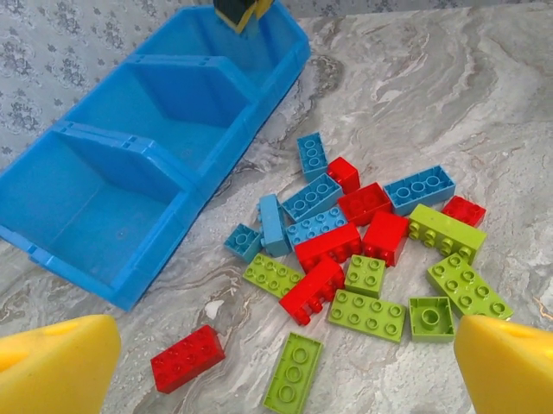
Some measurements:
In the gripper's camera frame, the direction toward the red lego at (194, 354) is down.
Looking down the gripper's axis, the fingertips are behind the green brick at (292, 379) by 12.8 cm.
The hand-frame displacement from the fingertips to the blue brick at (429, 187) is 14.7 cm right, 5.9 cm down and 25.4 cm forward.
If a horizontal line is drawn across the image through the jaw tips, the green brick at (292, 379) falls below it.
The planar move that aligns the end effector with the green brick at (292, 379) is 0.7 cm right and 18.5 cm down.
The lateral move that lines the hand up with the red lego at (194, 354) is 8.3 cm left.
